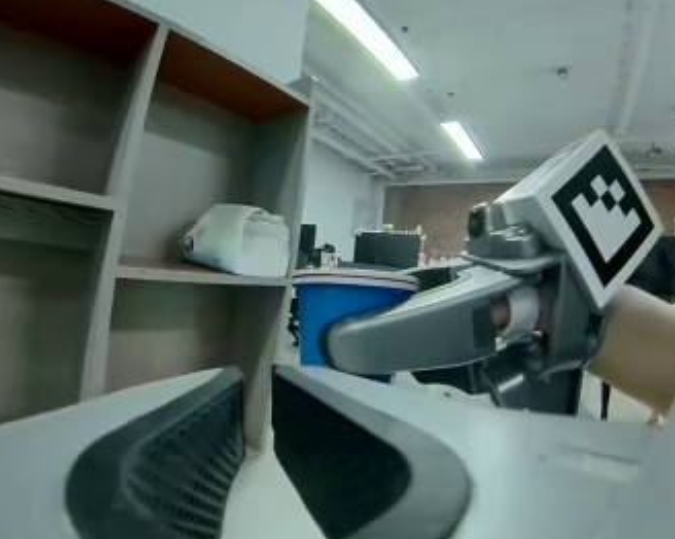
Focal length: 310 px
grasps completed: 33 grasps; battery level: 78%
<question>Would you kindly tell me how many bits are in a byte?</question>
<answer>Eight bits</answer>
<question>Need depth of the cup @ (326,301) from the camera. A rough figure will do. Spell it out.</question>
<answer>One hundred sixty-four millimetres.</answer>
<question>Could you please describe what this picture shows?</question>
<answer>A robotic gripper faces another robot gripper that is beside a blue cup-like container, with a shelving unit holding a whitish item on the left and a bright room with ceiling lights behind.</answer>
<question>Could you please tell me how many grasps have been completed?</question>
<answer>33 grasps</answer>
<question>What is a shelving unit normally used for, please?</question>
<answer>It is normally used for storing or displaying things.</answer>
